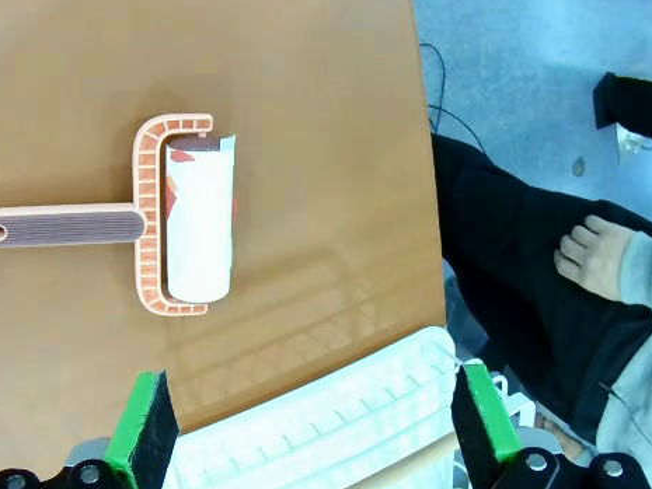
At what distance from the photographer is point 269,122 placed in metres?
0.346

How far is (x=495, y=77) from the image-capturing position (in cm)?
146.3

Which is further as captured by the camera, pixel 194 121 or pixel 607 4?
pixel 607 4

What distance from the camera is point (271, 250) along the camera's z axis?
38.2 cm

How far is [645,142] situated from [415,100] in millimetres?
2027

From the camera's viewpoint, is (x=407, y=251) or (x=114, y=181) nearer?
(x=114, y=181)

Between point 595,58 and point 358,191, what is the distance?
5.642ft

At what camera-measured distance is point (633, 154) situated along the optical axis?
195.1 cm

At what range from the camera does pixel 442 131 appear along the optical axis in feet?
4.736

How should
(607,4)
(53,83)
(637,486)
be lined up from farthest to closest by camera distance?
(607,4) → (53,83) → (637,486)

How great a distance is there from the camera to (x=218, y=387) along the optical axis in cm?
40.5

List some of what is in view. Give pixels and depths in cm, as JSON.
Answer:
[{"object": "dish rack", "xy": [321, 458], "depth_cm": 40.5}]

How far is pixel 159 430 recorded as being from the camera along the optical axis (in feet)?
0.397

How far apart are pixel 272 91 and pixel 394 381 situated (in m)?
0.288

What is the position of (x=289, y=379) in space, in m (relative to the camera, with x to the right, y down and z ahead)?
(-0.031, 0.118, 0.436)

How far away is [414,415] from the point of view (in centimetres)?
44.7

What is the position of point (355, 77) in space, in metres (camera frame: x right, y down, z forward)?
(0.022, -0.123, 0.361)

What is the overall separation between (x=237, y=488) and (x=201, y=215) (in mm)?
229
